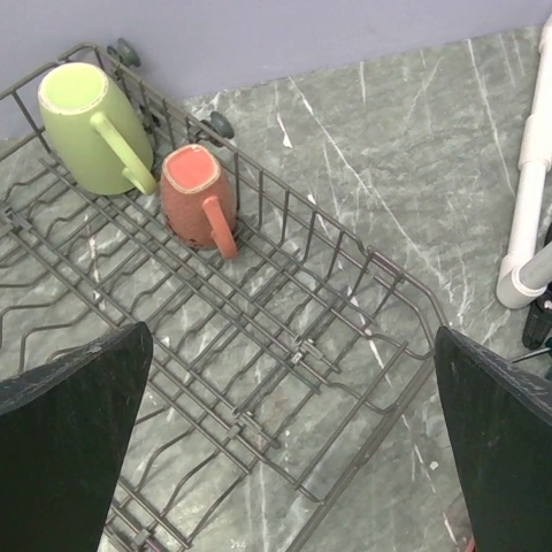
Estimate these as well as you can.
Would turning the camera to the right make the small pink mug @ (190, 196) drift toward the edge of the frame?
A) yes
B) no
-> A) yes
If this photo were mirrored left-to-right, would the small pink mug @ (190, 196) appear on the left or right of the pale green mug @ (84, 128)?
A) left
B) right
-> A) left
